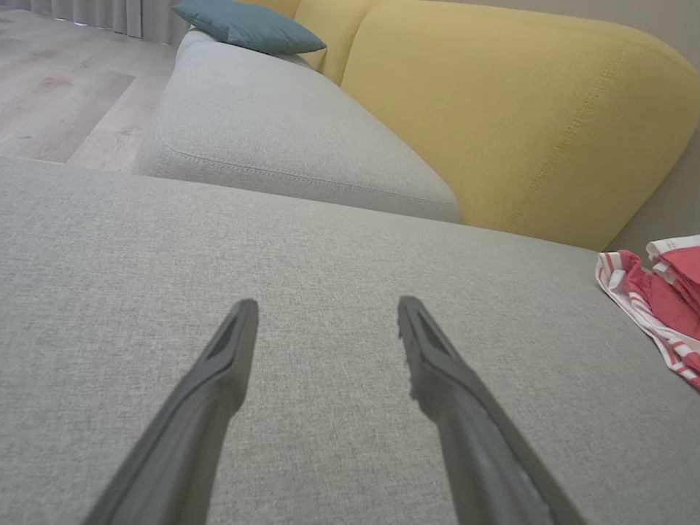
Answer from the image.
Along the viewing direction, how far away is the teal pillow at (249, 25)? Tell me briefly. Maybe 1369 mm.
Camera distance of point (585, 298)? Tell me briefly. 363 mm or so.
Of point (617, 394) and the yellow backrest at (515, 110), which one is farther from the camera? Answer in a sentence. The yellow backrest at (515, 110) is the more distant one.
Farther one, point (78, 407) or point (126, 60)? Answer in a sentence. It's point (126, 60).
depth check: point (465, 251) vs point (578, 117), which is farther
Answer in a sentence. That's point (578, 117).
what is distance between the teal pillow at (249, 25) and the yellow backrest at (515, 110)
Tell me briefly. ~1176 mm
